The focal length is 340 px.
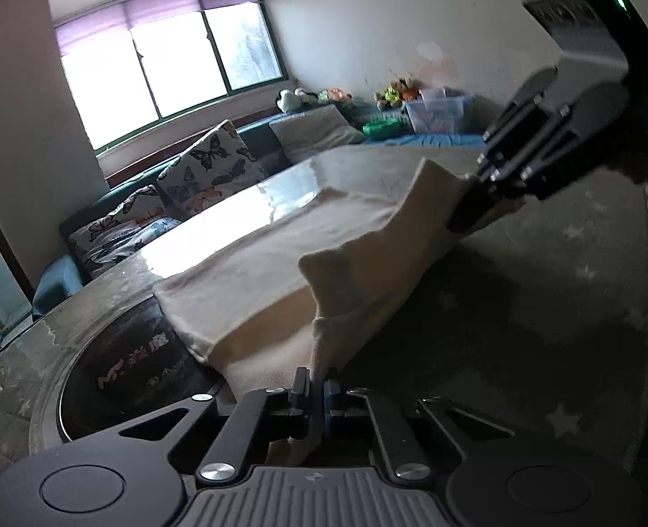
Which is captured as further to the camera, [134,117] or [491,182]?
[134,117]

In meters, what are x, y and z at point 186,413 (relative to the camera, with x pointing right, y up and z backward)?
(-0.038, -0.041, -0.080)

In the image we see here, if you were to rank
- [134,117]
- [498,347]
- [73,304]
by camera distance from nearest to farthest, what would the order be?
[498,347], [73,304], [134,117]

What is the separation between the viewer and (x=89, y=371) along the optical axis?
0.266 m

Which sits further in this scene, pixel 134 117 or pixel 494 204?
pixel 134 117

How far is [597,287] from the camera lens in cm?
18.4

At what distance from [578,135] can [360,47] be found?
2638 millimetres

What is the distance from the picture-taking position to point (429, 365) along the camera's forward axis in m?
0.182

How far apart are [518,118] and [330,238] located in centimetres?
21.9

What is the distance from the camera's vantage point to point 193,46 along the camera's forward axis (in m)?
2.332

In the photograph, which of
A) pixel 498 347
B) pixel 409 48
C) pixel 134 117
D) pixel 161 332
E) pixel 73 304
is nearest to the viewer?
pixel 498 347

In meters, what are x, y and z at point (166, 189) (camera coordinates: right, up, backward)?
(-0.922, 0.453, -1.782)

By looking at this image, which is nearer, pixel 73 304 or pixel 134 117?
pixel 73 304

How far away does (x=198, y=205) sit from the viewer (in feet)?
5.986

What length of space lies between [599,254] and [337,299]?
9.37 inches

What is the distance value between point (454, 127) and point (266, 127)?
1.239 metres

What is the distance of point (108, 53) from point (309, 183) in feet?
8.855

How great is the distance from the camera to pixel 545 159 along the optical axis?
0.485 feet

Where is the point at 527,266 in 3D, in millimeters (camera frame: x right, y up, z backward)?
(162, 1, -231)

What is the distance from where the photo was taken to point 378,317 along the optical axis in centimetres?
18.3

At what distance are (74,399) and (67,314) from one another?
244 mm

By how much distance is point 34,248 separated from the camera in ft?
4.688

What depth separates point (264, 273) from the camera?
1.063 feet
